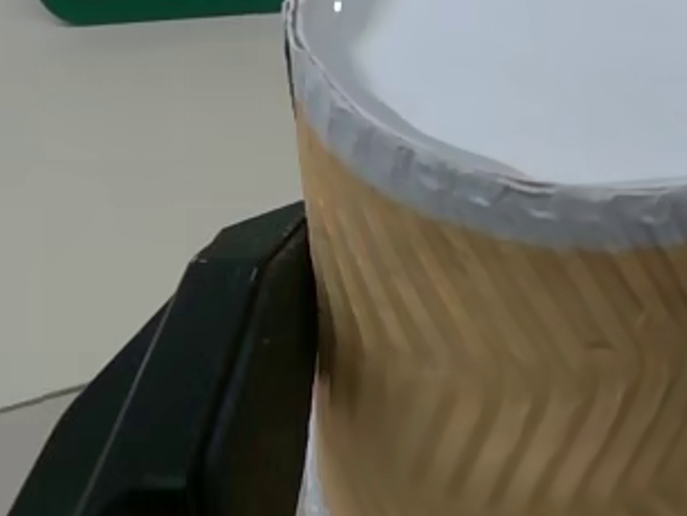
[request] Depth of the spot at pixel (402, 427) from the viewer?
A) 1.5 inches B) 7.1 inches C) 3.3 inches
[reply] C) 3.3 inches
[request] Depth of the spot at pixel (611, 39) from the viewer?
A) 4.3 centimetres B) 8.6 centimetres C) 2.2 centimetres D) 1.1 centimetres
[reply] B) 8.6 centimetres
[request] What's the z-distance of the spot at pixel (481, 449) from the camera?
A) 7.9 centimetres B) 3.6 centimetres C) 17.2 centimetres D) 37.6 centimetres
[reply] A) 7.9 centimetres
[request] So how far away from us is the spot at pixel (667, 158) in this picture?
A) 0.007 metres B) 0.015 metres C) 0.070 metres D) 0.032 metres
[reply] C) 0.070 metres
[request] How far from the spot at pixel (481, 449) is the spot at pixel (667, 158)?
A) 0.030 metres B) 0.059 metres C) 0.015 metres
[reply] A) 0.030 metres
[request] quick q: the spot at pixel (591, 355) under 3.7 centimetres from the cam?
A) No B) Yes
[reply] A) No
